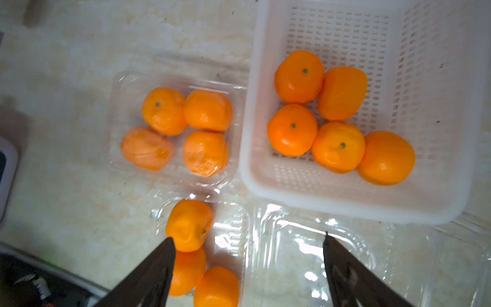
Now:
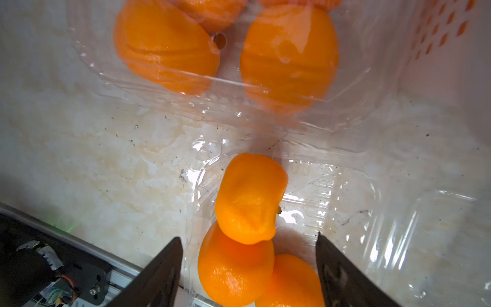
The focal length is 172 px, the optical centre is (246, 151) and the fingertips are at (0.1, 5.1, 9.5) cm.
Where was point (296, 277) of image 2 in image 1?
[219, 278]
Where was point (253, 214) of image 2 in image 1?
[183, 231]
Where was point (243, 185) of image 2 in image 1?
[180, 216]
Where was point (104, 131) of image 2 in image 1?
[102, 188]
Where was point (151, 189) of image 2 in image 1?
[129, 226]
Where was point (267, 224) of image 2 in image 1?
[190, 237]
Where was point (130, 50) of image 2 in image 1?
[129, 153]
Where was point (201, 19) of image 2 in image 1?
[162, 135]
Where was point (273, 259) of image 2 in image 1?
[204, 265]
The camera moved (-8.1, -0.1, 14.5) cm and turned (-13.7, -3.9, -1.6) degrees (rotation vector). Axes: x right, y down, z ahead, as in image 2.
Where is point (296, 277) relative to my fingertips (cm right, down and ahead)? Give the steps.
Same point in image 1: (219, 278)
Lens distortion: small
Corrected for the turn = (219, 278) rotated by (13.7, 3.9, 1.6) degrees = (231, 222)
Disparity in x = 231 − 296 = -65 px
Pixels from centre = 231 − 246 = -15 px
Depth = (focal length × move right − pixels from centre × move ahead) / disparity = (172 × (-8.1) − (-15) × 14.5) / (-65) = (-1393.2 − (-217.5)) / (-65) = -1175.7 / (-65) = 18.1 cm
Right of the camera ≈ 5.1 cm
Down from the camera ≈ 12.4 cm
From the fingertips = (right, down, depth) − fingertips = (5.1, 12.4, 18.1) − (0.1, 5.1, 9.5) = (5.0, 7.3, 8.6) cm
Would closing now pinch that exact spot? no
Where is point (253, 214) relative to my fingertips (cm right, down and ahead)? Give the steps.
Same point in image 1: (183, 231)
Lens distortion: small
Corrected for the turn = (183, 231) rotated by (13.7, 3.9, 1.6) degrees = (199, 183)
Disparity in x = 199 − 253 = -54 px
Pixels from centre = 199 − 246 = -47 px
Depth = (focal length × move right − pixels from centre × move ahead) / disparity = (172 × (-8.1) − (-47) × 14.5) / (-54) = (-1393.2 − (-681.5)) / (-54) = -711.7 / (-54) = 13.2 cm
Right of the camera ≈ 0.5 cm
Down from the camera ≈ 4.5 cm
From the fingertips = (right, down, depth) − fingertips = (0.5, 4.5, 13.2) − (0.1, 5.1, 9.5) = (0.4, -0.6, 3.7) cm
Would closing now pinch that exact spot? no
